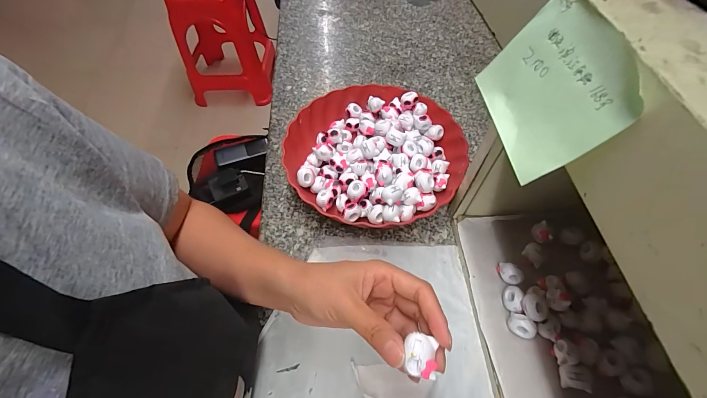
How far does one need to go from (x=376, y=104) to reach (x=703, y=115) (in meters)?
0.372

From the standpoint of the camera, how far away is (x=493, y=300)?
33.9 cm

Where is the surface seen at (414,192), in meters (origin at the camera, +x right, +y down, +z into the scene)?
(0.074, -0.008, 0.380)

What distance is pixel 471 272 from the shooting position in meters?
0.354

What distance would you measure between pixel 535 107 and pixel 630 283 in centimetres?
10.5

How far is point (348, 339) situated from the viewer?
0.332 m

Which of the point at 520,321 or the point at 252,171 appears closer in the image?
the point at 520,321

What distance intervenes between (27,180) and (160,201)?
121 millimetres

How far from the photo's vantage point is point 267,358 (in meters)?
0.317

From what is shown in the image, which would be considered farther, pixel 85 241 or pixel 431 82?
pixel 431 82

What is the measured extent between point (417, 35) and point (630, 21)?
0.571 metres

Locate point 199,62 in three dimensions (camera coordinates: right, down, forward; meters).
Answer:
(-1.008, -0.898, 2.048)

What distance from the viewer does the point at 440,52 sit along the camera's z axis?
0.621 metres

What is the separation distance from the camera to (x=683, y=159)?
12.2 cm

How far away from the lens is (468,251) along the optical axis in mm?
366

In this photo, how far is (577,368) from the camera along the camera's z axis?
28.7 cm

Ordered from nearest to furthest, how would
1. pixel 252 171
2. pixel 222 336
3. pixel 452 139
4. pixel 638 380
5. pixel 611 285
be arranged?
pixel 222 336, pixel 638 380, pixel 611 285, pixel 452 139, pixel 252 171

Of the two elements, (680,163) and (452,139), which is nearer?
(680,163)

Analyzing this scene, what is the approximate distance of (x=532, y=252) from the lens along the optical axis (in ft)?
1.152

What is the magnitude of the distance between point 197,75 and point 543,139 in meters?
1.817

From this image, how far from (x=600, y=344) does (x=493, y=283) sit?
0.354 ft

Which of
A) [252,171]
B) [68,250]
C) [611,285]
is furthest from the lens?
[252,171]

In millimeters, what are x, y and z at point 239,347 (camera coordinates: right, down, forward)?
(-92, 119, 251)
